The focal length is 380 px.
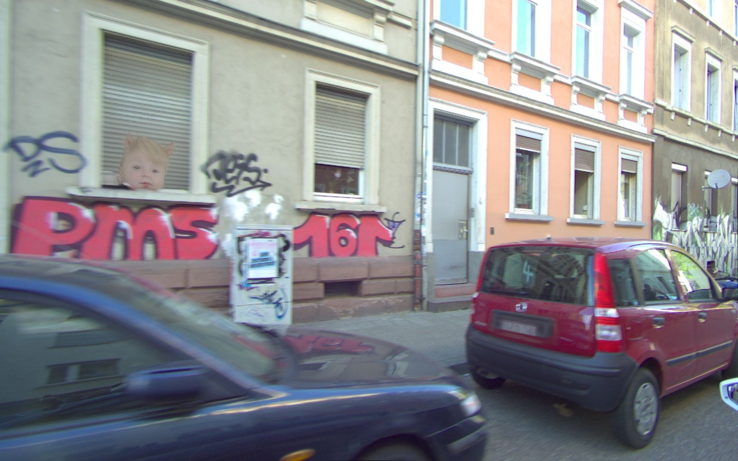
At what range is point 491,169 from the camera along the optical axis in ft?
26.2

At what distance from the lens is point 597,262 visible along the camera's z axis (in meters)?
2.91

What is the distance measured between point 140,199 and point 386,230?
371 centimetres

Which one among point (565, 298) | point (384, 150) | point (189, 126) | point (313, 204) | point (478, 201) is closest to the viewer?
point (565, 298)

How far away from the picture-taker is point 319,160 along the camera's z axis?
6117 millimetres

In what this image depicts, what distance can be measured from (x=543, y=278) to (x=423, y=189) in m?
3.08

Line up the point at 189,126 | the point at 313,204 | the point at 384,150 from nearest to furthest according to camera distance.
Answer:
the point at 189,126, the point at 313,204, the point at 384,150

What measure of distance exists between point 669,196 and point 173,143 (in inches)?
581

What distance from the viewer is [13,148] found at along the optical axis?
412 cm

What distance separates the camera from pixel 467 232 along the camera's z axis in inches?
312

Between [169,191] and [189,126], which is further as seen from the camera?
[189,126]

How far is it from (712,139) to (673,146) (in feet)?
10.3

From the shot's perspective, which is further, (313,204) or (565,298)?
(313,204)

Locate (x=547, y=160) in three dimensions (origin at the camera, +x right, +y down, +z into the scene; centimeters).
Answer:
(417, -167, 899)

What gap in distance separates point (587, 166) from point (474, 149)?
13.4 ft

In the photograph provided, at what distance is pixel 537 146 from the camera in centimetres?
880

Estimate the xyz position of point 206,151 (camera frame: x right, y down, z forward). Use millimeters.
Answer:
(-2232, -1070, 5123)

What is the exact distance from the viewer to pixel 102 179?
4726mm

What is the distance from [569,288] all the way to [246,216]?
167 inches

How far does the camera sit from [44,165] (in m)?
4.26

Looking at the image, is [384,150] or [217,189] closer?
[217,189]

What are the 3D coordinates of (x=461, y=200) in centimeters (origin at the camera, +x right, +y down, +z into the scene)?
(185, -65, 782)

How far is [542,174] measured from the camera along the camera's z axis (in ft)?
29.1
